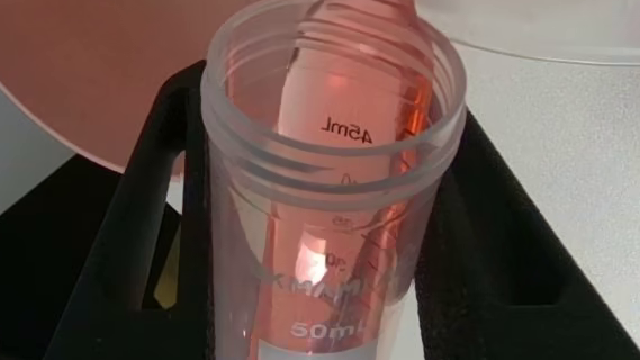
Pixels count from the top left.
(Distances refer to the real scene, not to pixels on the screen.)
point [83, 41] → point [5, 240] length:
0.745 m
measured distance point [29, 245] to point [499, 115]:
0.814 m
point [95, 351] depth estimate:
0.073 m
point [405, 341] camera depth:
0.354 m
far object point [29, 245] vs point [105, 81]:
Point [29, 245]
